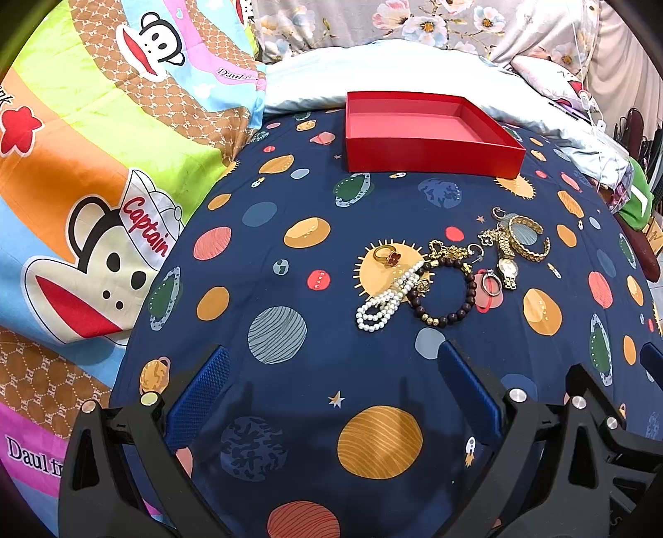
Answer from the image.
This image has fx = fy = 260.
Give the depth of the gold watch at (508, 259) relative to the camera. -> 200 mm
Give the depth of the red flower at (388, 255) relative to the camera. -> 224 mm
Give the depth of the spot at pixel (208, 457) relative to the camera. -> 130 mm
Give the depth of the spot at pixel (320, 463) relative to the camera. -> 129 mm
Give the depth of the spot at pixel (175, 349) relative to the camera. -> 185 mm
